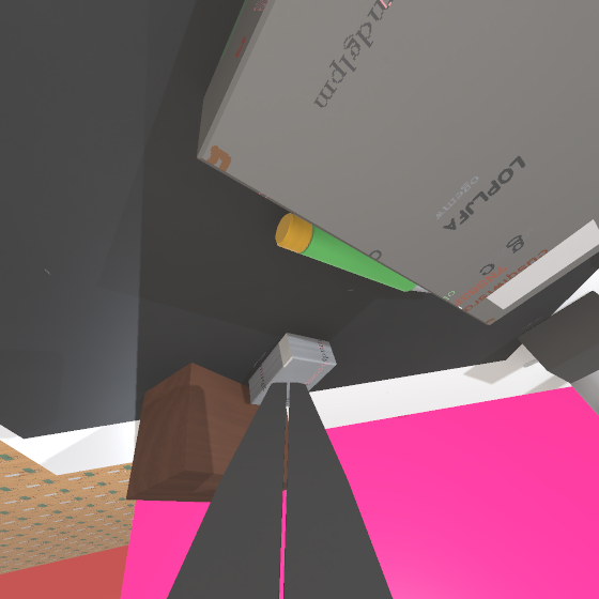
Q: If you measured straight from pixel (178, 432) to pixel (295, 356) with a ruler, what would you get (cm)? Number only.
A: 8
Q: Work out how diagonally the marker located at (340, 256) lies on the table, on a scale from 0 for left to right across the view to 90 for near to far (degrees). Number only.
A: 30
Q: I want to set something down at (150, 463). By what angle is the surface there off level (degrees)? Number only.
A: 90
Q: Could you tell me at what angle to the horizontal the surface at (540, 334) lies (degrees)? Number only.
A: 90
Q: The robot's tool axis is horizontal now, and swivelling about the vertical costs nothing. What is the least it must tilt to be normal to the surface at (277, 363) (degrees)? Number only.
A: 1
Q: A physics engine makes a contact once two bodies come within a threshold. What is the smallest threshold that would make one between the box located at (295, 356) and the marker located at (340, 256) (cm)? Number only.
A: 6
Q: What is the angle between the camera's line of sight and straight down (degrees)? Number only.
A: 46
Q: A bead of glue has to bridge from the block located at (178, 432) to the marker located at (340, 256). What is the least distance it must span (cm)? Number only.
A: 10
